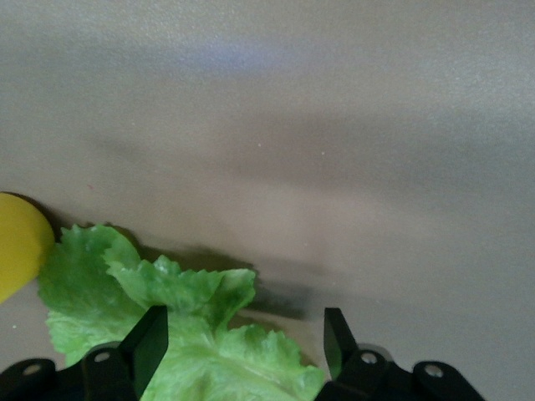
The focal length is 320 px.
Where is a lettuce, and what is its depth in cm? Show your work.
Position in the image: (97, 286)
Edges: (39, 287), (323, 374)
Size in pixels = sqrt((323 - 39)**2 + (374 - 287)**2) = 297 px
Physical size ~ 15.0 cm
Depth = focal length * physical size / size in pixels = 320 * 15.0 / 297 = 16.2 cm
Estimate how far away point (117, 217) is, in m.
0.158
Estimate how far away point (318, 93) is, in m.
0.130
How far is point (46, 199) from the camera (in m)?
0.158
